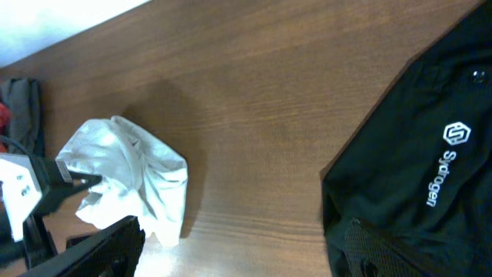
Suppose the robot wants the white cloth at pixel [111, 149] dead centre in its view. Should it rotate the camera right or left?
=> left
If the black garment at pixel [407, 181] were pushed a little toward the right edge of the frame, would it get farther from the centre?
=> yes
